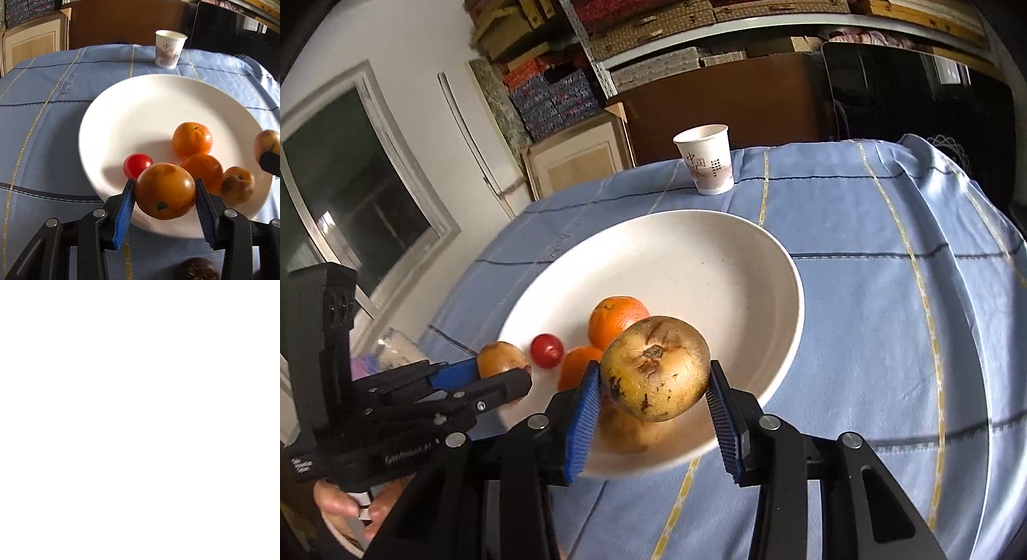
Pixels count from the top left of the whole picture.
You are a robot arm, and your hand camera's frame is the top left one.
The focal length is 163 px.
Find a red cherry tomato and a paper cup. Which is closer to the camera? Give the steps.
Red cherry tomato: pixel (138, 164), depth: about 15.5 cm
Paper cup: pixel (170, 49), depth: about 31.9 cm
Compare the depths: 15.5 < 31.9
Closer: red cherry tomato
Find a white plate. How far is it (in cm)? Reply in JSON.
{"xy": [124, 116], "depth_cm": 22.5}
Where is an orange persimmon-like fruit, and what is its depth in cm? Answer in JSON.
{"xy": [165, 192], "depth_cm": 9.8}
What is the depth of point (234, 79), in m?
0.401
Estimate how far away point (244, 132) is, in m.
0.239
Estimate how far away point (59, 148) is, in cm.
18.6
